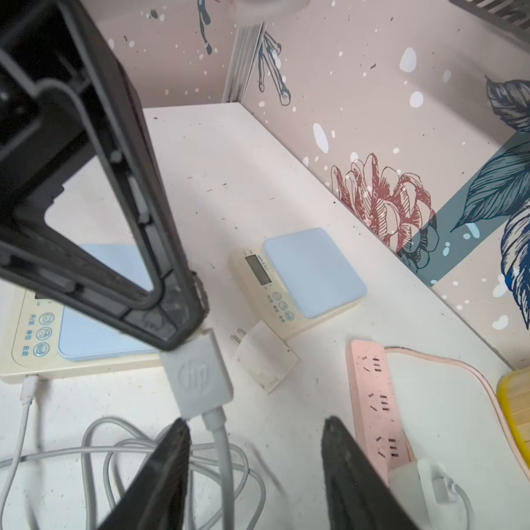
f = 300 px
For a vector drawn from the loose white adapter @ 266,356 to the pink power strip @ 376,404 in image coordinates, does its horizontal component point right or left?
Right.
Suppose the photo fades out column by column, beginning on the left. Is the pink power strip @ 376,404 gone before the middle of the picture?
No.
